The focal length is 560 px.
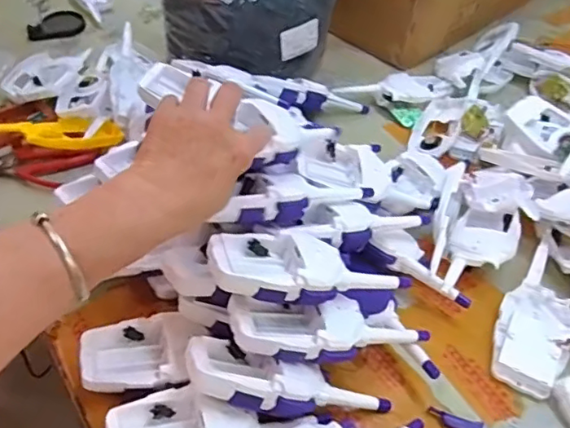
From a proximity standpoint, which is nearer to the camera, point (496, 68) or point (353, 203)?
point (353, 203)

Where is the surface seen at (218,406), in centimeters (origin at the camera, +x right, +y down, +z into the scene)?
(-5.0, 14.3, 41.9)

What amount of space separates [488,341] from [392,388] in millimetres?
111

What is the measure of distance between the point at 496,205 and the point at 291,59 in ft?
1.06

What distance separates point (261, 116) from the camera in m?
0.51

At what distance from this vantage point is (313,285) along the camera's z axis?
0.43 m

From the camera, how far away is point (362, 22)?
864 mm

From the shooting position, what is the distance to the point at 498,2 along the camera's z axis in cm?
93.8

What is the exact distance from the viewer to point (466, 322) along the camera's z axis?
0.55 metres

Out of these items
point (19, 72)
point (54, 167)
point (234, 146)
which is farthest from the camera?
point (19, 72)

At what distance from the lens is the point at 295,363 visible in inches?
17.40

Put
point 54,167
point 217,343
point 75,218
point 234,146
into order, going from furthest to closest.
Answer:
point 54,167 > point 217,343 > point 234,146 > point 75,218

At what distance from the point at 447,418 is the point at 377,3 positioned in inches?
23.57

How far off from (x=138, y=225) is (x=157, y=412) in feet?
0.50

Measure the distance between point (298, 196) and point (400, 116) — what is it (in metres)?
0.34

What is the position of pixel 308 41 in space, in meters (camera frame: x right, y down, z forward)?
(0.030, -0.226, 0.740)

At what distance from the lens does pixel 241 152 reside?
41.2 centimetres

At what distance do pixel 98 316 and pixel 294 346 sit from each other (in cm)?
20.4

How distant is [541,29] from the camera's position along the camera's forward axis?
39.26 inches

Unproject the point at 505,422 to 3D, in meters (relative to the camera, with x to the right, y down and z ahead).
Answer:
(0.181, 0.172, 0.478)

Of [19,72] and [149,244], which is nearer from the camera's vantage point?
[149,244]

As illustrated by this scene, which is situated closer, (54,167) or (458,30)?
(54,167)

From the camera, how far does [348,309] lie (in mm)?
462
